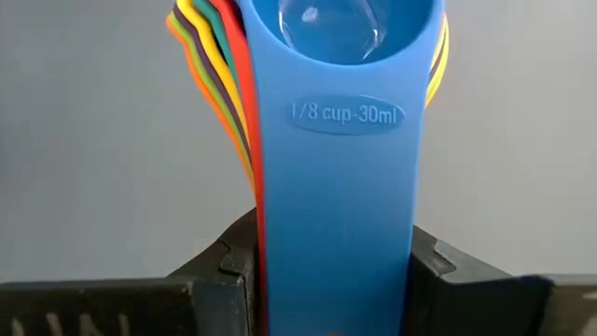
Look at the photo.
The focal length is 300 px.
**What's the distance to the nested measuring cups seen at (308,111) from the camera position?**
The camera is 6.4 centimeters from the nested measuring cups seen at (308,111).

**What's the camera's distance to point (17,179)?**
I'd say 28.7 centimeters.

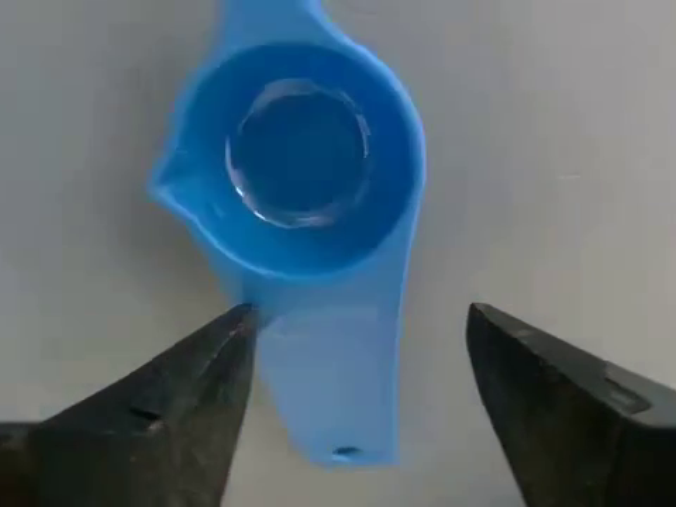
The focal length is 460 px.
**What's the distance to point (549,355) from the camera position?**
The camera is 7.8 centimeters from point (549,355).

**What's the camera's distance to the blue cup seen at (304,155)?**
I'd say 11.1 centimeters.

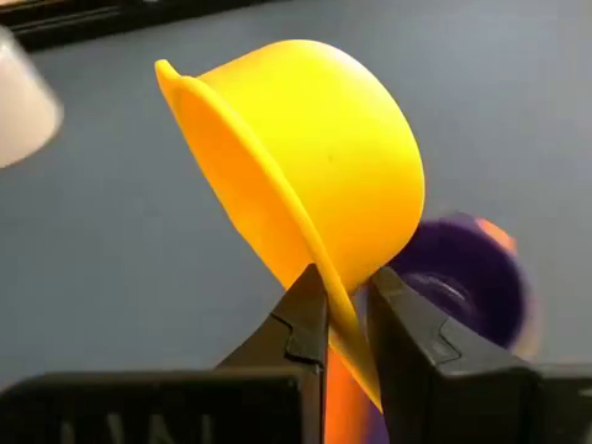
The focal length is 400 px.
**What's the distance to point (435,336) from the camera position?**
The camera is 6.6 centimeters from point (435,336).

**What's the camera's distance to point (196,179)?**
I'd say 32.9 centimeters.

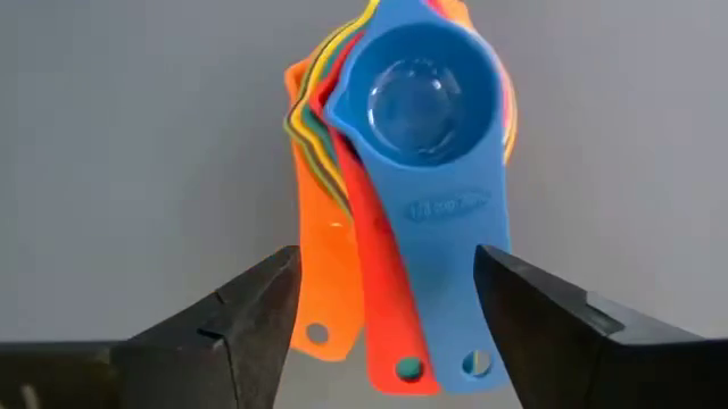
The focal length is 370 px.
**What's the distance to point (199,316) from the camera position?**
The camera is 6.5 centimeters from point (199,316).

**What's the camera's distance to the blue cup seen at (423,108)?**
I'd say 12.8 centimeters.

